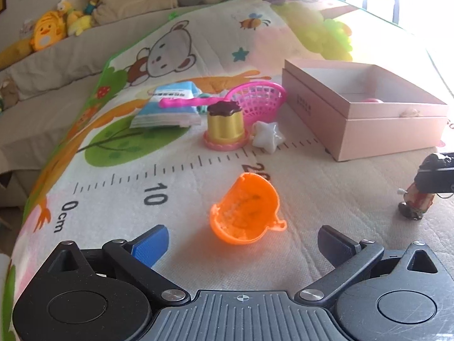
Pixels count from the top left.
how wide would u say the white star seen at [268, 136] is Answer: approximately 3.6 cm
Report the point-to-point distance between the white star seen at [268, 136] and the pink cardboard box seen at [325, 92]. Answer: approximately 8.1 cm
